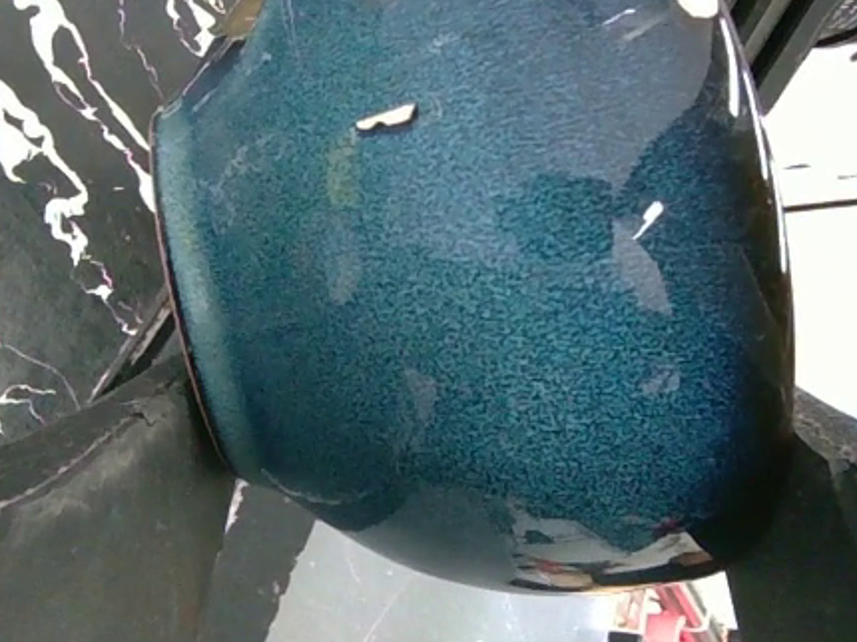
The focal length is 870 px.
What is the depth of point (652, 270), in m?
0.087
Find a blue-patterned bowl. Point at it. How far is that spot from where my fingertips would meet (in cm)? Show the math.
Where the fingertips would meet: pixel (471, 348), depth ≈ 14.9 cm
Blue-patterned bowl: pixel (473, 218), depth ≈ 8.8 cm
Ahead = object depth - fingertip depth = 8.8 - 14.9 = -6.1 cm
Right of the fingertips ≈ 0.1 cm
Down from the fingertips ≈ -2.0 cm
Distance = √(ahead² + right² + down²) = √((-6.1)² + 0.1² + (-2.0)²) = 6.4 cm
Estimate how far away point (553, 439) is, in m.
0.089
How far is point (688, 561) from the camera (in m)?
0.099
